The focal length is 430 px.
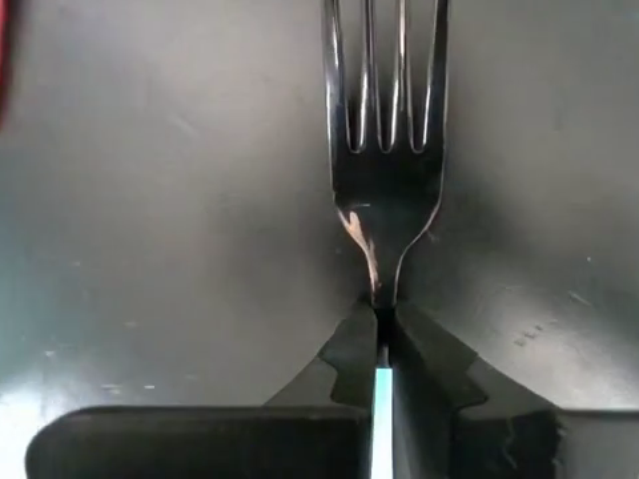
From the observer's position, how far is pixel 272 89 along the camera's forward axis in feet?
0.351

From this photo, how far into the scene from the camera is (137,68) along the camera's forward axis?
11.3 cm

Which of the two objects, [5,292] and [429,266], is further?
[5,292]

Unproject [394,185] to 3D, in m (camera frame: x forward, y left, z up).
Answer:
(0.101, -0.018, 0.013)

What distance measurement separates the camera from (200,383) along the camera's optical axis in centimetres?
13.1

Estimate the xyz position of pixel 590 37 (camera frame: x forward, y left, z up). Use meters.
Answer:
(0.091, -0.059, 0.044)

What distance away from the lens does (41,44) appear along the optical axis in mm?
117

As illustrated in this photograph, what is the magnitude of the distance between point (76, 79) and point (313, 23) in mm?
65

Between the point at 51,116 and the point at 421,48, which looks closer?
the point at 421,48

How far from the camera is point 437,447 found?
0.065 m

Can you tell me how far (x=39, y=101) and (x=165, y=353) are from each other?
3.10 inches

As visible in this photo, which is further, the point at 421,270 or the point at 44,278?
the point at 44,278

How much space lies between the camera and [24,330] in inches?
5.53

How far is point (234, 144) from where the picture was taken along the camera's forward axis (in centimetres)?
11.2

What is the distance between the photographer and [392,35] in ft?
0.322

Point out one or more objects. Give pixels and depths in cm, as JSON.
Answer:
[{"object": "fork", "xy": [385, 147], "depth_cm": 10.1}]

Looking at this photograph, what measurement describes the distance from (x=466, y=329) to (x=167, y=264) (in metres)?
0.084

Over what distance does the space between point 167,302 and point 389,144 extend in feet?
0.255
